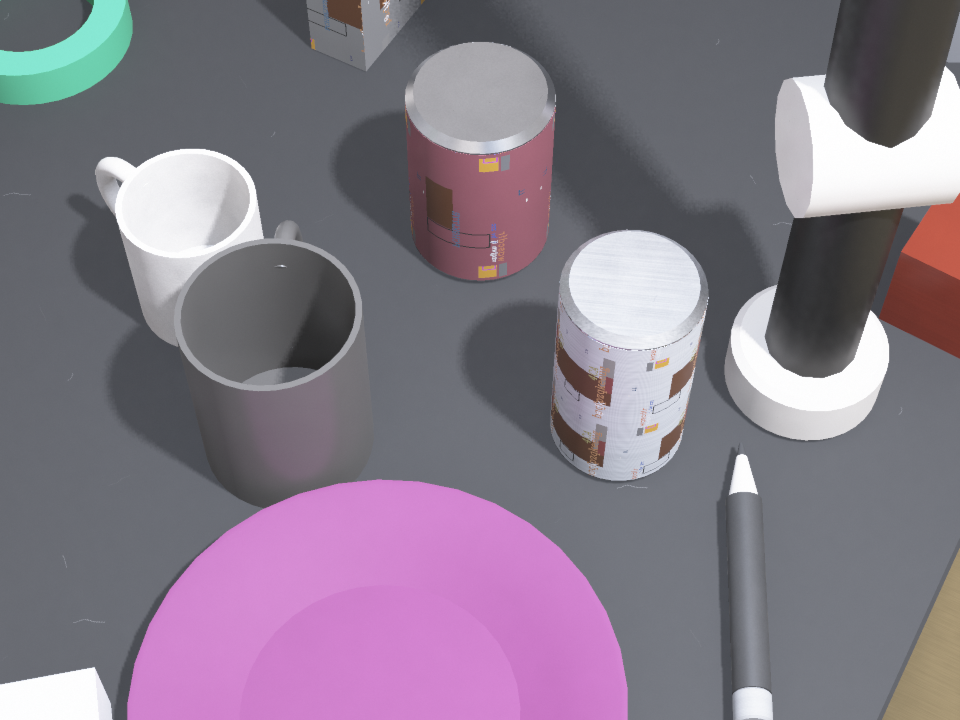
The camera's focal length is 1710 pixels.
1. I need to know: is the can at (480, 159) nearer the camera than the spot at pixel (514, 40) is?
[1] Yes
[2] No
1
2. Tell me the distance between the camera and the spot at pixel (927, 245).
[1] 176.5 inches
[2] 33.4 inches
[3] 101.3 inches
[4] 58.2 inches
2
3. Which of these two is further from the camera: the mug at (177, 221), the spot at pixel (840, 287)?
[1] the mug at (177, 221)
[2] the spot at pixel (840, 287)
1
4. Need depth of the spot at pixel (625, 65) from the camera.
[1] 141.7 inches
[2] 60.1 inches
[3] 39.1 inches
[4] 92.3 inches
3
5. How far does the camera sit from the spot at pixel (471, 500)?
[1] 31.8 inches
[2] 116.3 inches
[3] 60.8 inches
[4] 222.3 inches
1
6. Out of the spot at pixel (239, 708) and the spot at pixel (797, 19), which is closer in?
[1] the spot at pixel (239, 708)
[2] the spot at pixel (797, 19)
1
